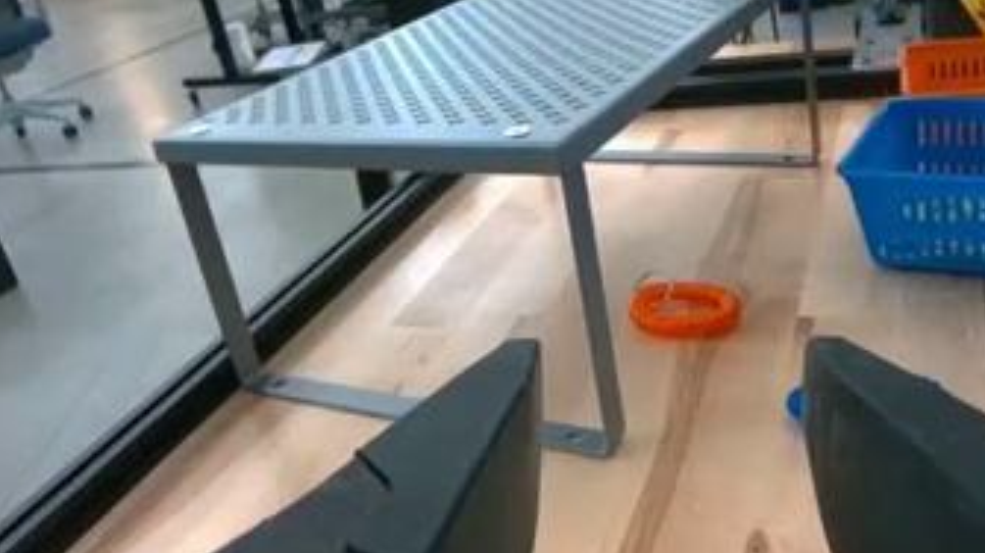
The separation between the fingertips and the grey perforated stand @ (495, 80) measures 33 cm.
